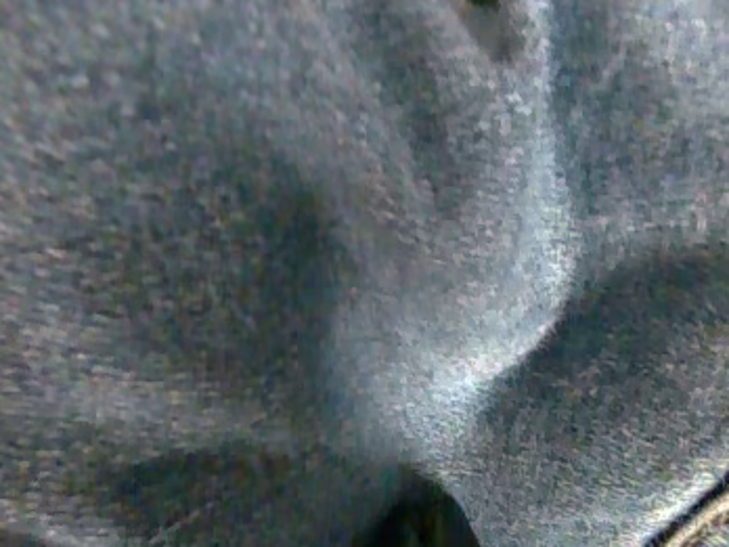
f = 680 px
[INFO] the folded jeans at pixel [598, 233] observed depth (mm): 89
[INFO] distance between pixel [279, 480] and the folded jeans at pixel [598, 233] (mm): 55
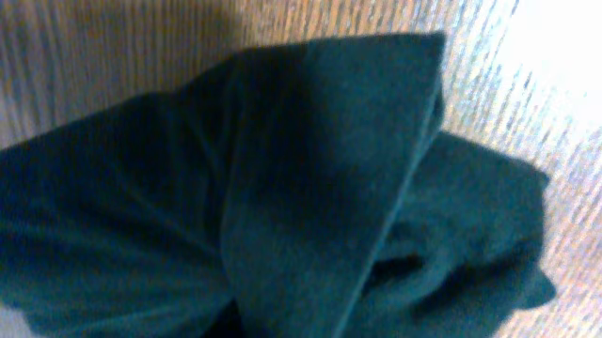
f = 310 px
[INFO] pixel [266, 257] observed depth (mm): 87
[INFO] distance between pixel [359, 265] and pixel [266, 257] (mm): 26
